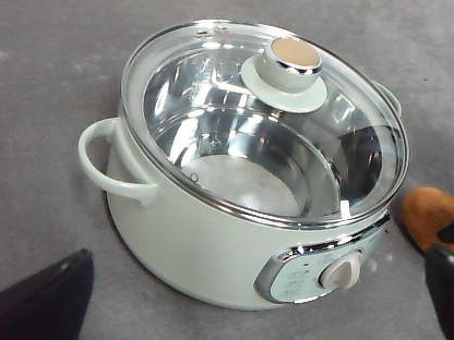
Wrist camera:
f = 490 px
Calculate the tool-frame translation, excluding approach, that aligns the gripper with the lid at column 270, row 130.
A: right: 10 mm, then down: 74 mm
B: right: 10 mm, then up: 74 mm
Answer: A
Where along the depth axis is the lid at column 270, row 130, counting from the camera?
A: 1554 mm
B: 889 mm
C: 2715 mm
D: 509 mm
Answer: D
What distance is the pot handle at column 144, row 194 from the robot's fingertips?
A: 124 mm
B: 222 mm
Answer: B
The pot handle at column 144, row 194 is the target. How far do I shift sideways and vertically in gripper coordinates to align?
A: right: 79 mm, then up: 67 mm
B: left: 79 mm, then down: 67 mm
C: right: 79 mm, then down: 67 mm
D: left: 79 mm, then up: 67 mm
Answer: B
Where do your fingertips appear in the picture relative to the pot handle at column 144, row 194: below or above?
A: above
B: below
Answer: B
